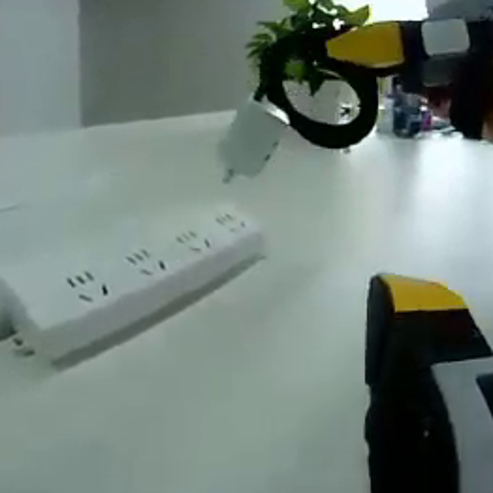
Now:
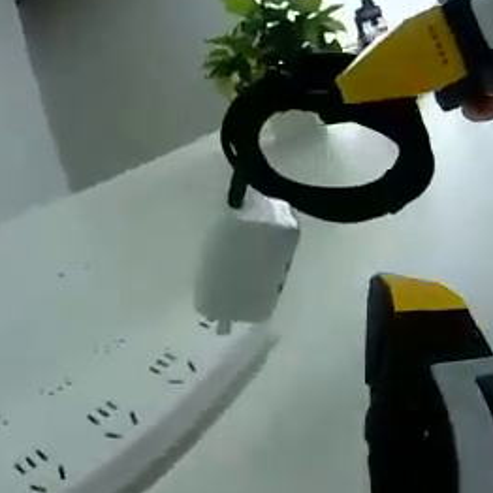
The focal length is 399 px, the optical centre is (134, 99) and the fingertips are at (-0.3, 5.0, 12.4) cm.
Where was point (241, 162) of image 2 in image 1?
[267, 83]
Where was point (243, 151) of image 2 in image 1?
[270, 79]
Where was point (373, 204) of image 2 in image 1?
[342, 137]
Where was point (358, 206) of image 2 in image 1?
[334, 137]
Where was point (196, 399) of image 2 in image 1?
[169, 286]
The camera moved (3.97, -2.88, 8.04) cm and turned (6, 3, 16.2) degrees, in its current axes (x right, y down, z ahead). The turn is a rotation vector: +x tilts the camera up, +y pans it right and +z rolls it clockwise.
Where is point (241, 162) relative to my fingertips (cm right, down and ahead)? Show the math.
In image 1: (267, 83)
Lens distortion: too large to triangulate
Estimated depth ≈ 15.8 cm
Right of the camera ≈ 4.4 cm
Down from the camera ≈ 2.6 cm
From the fingertips = (right, down, depth) − fingertips = (4.4, 2.6, 15.8) − (-0.3, 5.0, 12.4) = (4.7, -2.4, 3.4) cm
Between the fingers? no
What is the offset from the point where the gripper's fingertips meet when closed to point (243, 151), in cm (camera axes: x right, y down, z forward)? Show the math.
In image 1: (270, 79)
Lens distortion: too large to triangulate
Estimated depth ≈ 15.8 cm
Right of the camera = (x − centre x) × depth ÷ focal length = (243 − 134) × 15.8 ÷ 399 = 4.3 cm
Down from the camera = (y − centre y) × depth ÷ focal length = (151 − 99) × 15.8 ÷ 399 = 2.1 cm
From the fingertips = (right, down, depth) − fingertips = (4.3, 2.1, 15.8) − (-0.3, 5.0, 12.4) = (4.6, -2.9, 3.4) cm
Between the fingers? no
